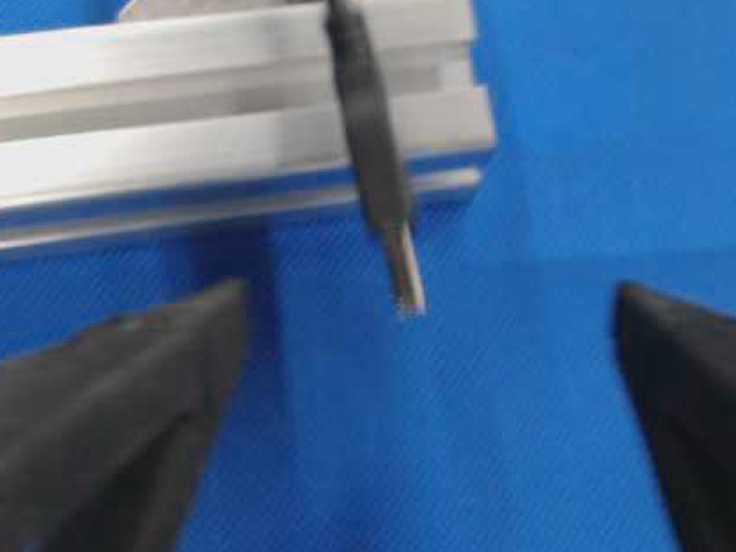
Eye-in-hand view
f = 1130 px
Operator: Can you tell how far the point at x=254, y=508 is from the camera?
(A) 200 mm
(B) 834 mm
(C) 409 mm
Robot: (A) 200 mm
Operator: At what distance from the camera does the point at x=509, y=112 appear?
(A) 486 mm
(B) 102 mm
(C) 1060 mm
(D) 223 mm
Robot: (D) 223 mm
Operator: What's the camera depth reading for the point at x=492, y=526?
(A) 202 mm
(B) 363 mm
Robot: (A) 202 mm
Operator: The point at x=573, y=110 and the point at x=4, y=203: which of them is farther from the lens?
(A) the point at x=4, y=203
(B) the point at x=573, y=110
Robot: (B) the point at x=573, y=110
Operator: Where along the depth axis is the point at x=612, y=98, counting from the camera?
(A) 352 mm
(B) 225 mm
Robot: (B) 225 mm
Operator: Tell me how far into the scene the point at x=440, y=158 sits, measured from the camera.
(A) 125 mm
(B) 79 mm
(C) 200 mm
Robot: (C) 200 mm
Operator: Next, the distance between the point at x=509, y=112 and the point at x=612, y=98.
(A) 42 mm
(B) 6 mm
(C) 21 mm
(D) 11 mm
Robot: (C) 21 mm
